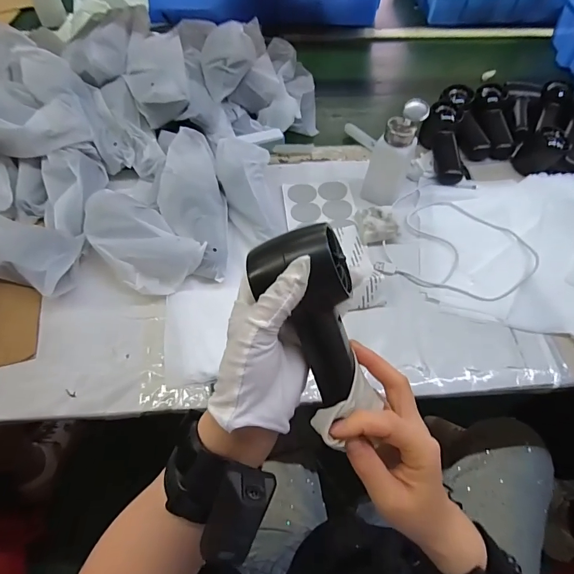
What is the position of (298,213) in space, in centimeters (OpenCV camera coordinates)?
(1.8, -11.7, 60.0)

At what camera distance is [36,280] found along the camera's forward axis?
0.470 metres

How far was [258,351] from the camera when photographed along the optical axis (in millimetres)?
242

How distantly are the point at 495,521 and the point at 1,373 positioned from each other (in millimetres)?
666

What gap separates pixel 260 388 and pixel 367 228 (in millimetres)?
369

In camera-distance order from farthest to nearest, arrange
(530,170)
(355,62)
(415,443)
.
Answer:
(355,62) → (530,170) → (415,443)

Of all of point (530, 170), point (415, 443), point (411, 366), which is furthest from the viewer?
point (530, 170)

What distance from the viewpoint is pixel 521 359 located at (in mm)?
478

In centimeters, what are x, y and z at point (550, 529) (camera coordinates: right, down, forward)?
(70.4, 64.5, 101.5)

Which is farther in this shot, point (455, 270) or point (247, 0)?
point (247, 0)

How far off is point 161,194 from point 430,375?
17.06 inches

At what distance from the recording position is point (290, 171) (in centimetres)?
65.1

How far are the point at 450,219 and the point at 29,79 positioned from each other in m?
0.669

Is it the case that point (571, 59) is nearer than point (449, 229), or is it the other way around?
point (449, 229)

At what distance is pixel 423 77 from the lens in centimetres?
149.1

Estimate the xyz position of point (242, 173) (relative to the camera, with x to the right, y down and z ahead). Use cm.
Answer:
(-6.3, -16.1, 53.9)

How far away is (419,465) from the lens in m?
0.262

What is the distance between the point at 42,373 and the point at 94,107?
0.417m

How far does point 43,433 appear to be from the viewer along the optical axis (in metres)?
1.041

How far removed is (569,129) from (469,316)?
0.462 meters

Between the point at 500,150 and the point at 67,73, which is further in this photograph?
the point at 500,150

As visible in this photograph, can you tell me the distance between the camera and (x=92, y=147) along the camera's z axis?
1.959ft

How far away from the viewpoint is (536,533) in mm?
536
